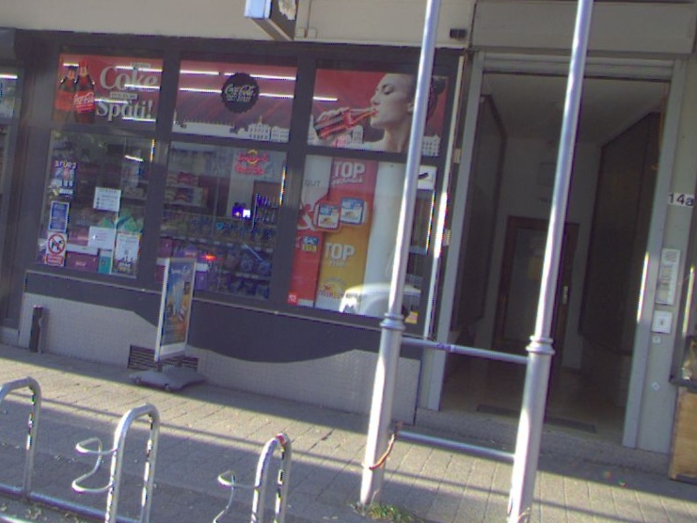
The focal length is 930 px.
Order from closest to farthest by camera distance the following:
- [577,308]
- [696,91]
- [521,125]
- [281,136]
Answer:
[696,91]
[281,136]
[521,125]
[577,308]

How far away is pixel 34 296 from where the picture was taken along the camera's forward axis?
9333 millimetres

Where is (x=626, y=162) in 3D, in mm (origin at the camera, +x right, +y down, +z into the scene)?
(3206, -1148, 11937)

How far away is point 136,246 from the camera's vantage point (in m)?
9.17

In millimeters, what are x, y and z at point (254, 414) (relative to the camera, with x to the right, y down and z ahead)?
(-824, 1266, 8006)

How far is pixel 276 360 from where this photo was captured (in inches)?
347

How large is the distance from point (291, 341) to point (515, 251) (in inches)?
241

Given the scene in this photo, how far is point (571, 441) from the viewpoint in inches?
328

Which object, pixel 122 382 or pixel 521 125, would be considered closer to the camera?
pixel 122 382

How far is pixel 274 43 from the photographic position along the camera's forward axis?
8.69 m

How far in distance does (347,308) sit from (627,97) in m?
3.56

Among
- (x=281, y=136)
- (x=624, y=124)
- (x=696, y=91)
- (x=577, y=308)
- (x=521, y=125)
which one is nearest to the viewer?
(x=696, y=91)

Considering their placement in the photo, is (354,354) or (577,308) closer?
(354,354)

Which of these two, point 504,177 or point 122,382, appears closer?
point 122,382

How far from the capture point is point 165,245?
9141 mm

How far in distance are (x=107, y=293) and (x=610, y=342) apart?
19.8ft

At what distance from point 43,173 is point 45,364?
201 centimetres

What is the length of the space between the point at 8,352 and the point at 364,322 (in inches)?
141

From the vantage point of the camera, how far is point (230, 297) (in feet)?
33.3

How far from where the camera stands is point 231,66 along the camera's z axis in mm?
8956

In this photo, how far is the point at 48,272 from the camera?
9.33m

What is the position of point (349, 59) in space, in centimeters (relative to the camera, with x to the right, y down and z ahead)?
(-2, -179, 871)

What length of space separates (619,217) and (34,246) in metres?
6.86
